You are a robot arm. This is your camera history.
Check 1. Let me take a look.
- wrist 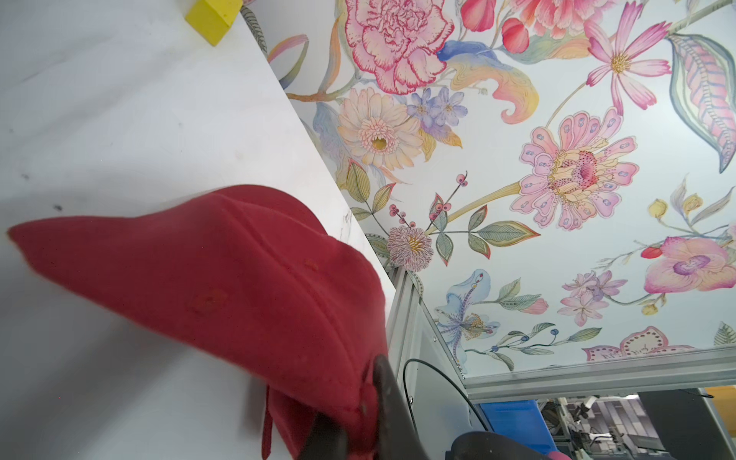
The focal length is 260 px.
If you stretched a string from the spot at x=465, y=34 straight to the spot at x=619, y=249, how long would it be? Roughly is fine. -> 358mm
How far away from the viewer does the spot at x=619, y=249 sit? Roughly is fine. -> 374mm
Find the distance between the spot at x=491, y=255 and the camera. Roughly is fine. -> 432mm
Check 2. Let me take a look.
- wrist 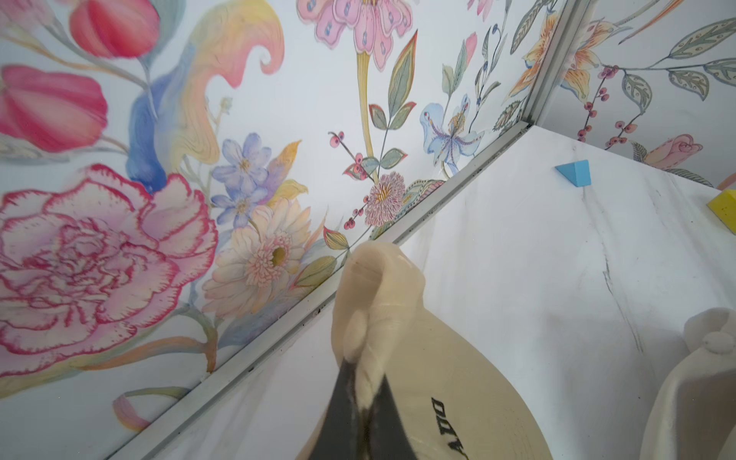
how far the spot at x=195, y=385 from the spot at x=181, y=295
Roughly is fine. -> 124mm
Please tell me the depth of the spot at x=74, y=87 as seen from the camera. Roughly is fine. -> 128mm
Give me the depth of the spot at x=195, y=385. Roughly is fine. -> 281mm
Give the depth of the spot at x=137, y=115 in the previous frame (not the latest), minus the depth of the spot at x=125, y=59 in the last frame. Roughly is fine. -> 41mm
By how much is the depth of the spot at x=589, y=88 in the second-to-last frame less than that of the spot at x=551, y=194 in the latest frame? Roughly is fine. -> 111mm
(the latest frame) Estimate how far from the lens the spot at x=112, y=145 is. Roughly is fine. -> 148mm
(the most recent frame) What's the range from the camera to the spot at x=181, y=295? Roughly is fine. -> 223mm
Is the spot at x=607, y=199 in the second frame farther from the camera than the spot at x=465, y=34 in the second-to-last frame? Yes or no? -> yes
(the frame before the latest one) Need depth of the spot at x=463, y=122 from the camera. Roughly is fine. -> 367mm
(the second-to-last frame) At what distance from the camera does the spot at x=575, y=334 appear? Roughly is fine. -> 444mm
